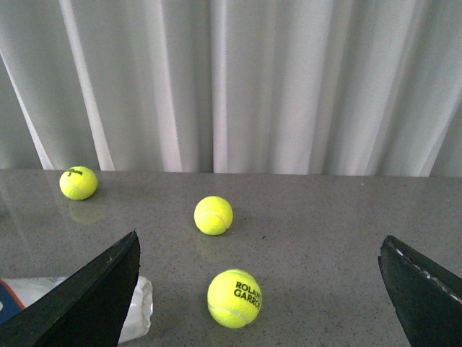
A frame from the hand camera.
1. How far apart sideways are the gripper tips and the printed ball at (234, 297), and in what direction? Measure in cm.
Roughly 0.4 cm to the left for the printed ball at (234, 297).
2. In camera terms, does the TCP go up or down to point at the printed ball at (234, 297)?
I'd say down.
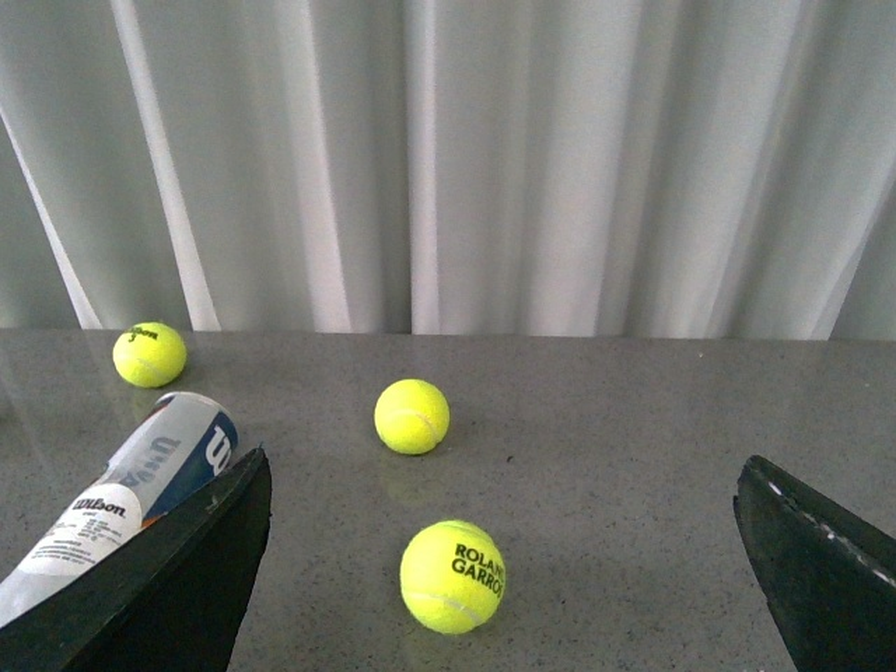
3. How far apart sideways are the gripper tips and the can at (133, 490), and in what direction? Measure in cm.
Roughly 22.4 cm to the left for the can at (133, 490).
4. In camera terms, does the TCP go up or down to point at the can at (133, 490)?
I'd say down.
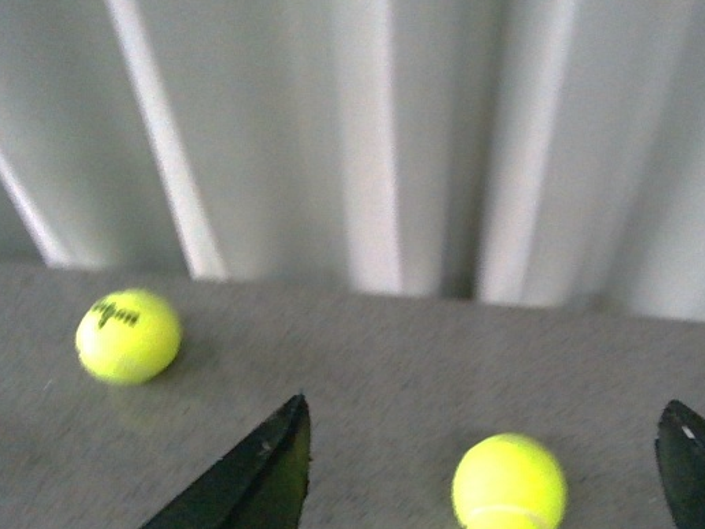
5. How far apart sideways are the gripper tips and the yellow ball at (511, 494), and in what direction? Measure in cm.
Roughly 3.6 cm to the right for the yellow ball at (511, 494).
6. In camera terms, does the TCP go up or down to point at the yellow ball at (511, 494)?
I'd say down.
